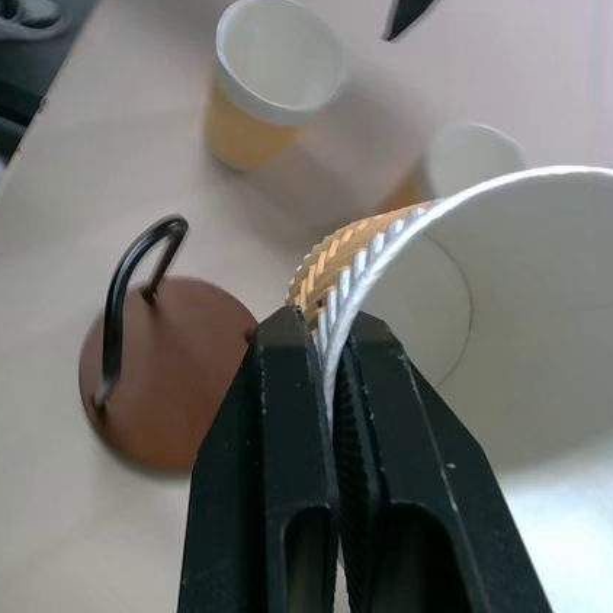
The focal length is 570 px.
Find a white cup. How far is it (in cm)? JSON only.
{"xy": [279, 74], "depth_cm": 32.2}
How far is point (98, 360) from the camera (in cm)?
30.7
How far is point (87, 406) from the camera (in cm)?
29.7
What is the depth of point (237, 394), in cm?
7.2
